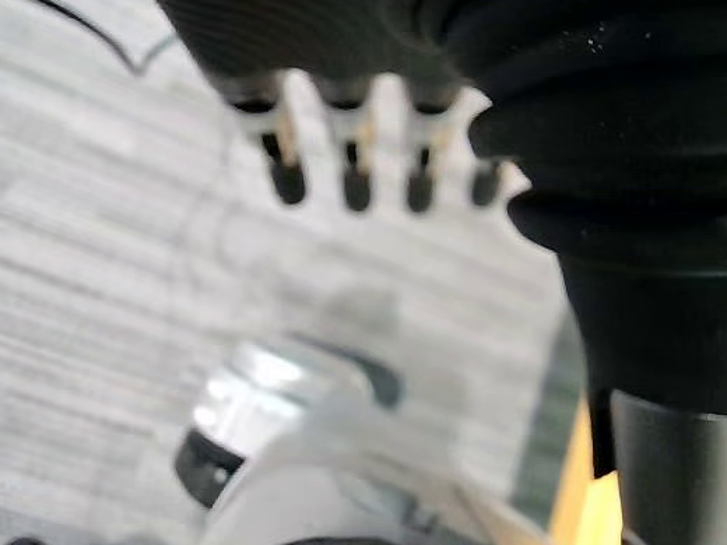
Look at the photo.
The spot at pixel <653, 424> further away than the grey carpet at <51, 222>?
no
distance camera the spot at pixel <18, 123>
Roughly 54 cm.
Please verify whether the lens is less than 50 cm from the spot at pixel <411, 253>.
no
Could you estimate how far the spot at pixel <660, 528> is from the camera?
It's roughly 7 cm from the lens.
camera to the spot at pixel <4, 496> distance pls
Roughly 48 cm from the viewpoint.
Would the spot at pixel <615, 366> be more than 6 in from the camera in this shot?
no
